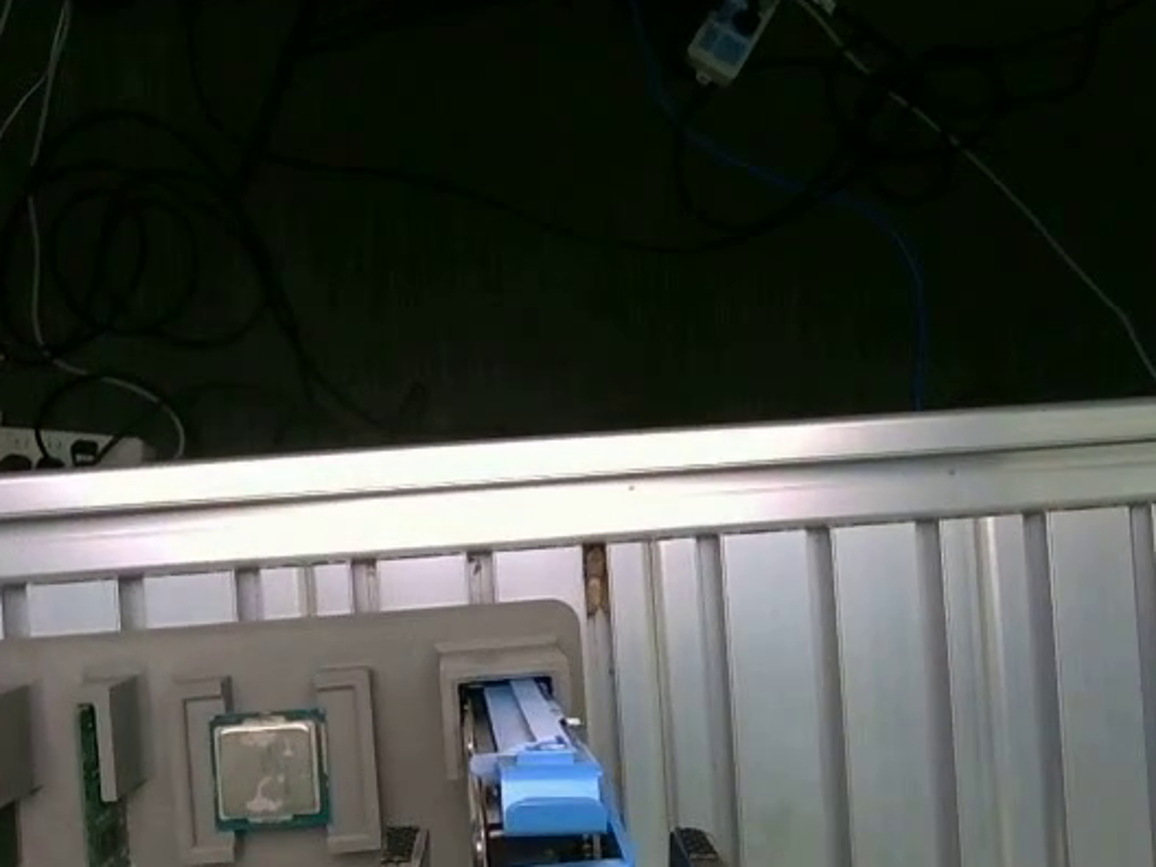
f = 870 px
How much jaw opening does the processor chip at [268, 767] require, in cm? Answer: Something like 3.6 centimetres.
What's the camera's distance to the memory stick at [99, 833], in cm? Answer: Depth: 26.4 centimetres.
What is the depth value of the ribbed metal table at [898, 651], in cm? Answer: Looks like 30.5 centimetres.
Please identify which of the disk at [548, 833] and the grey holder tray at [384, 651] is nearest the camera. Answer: The disk is closer to the camera.
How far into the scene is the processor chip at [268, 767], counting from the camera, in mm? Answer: About 274 millimetres.
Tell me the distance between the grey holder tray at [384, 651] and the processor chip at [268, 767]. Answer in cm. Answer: Straight line: 5.2 centimetres.
